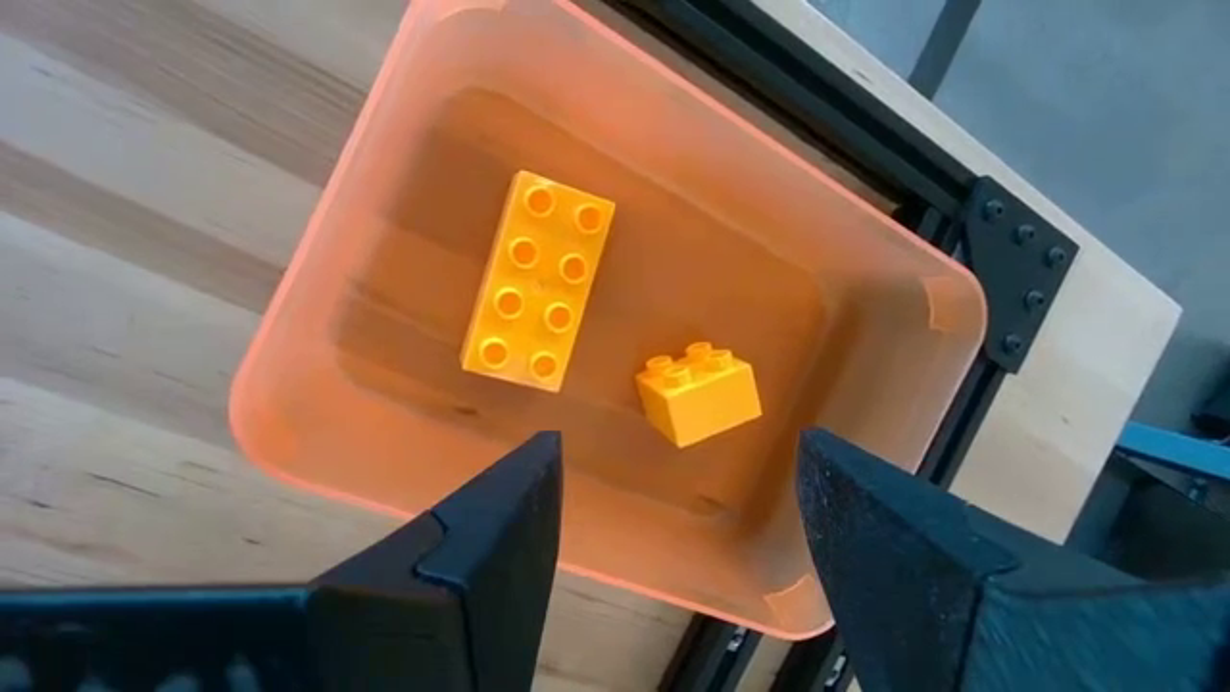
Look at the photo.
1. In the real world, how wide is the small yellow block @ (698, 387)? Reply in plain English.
roughly 40 millimetres
